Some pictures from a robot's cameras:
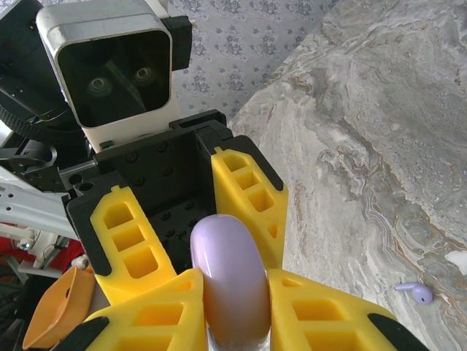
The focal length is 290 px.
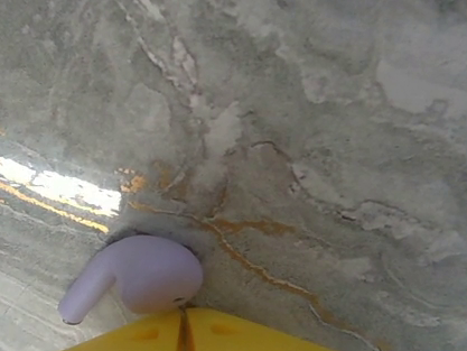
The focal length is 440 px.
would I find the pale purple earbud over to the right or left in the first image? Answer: right
